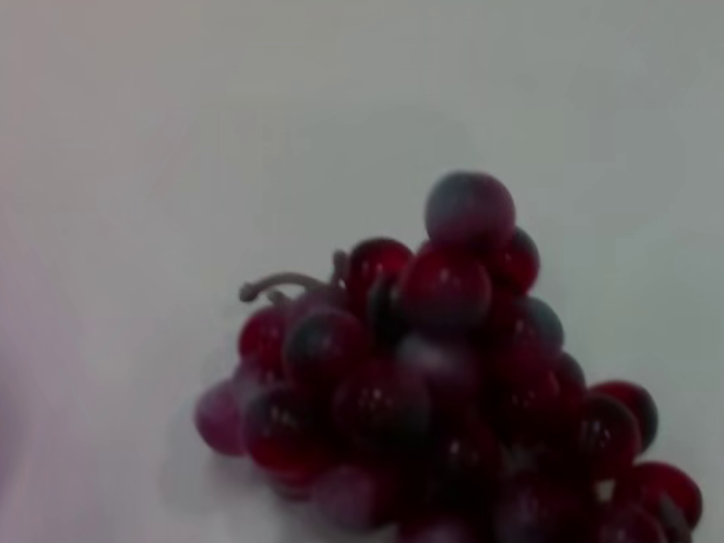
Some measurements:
the grape at pixel x=473, y=438 depth from viewpoint:
8 in
the grape at pixel x=473, y=438 to the spot at x=608, y=274 straight line:
4 in
the spot at x=347, y=318 distance from viewpoint:
8 in
